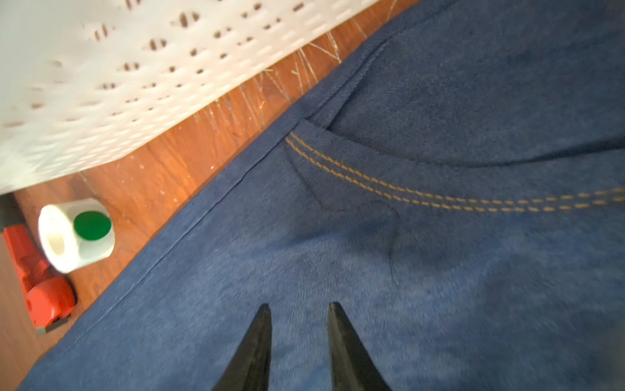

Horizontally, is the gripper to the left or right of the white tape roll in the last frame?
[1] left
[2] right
2
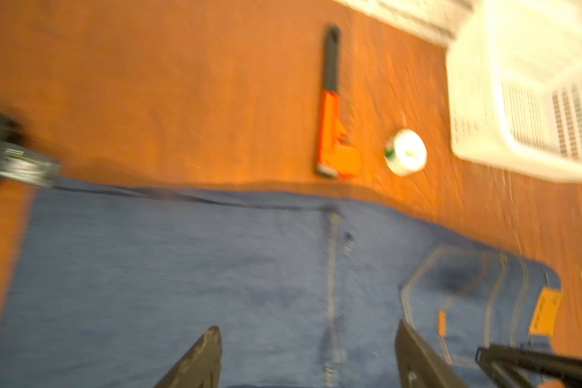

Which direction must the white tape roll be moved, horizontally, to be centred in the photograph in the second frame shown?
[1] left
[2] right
1
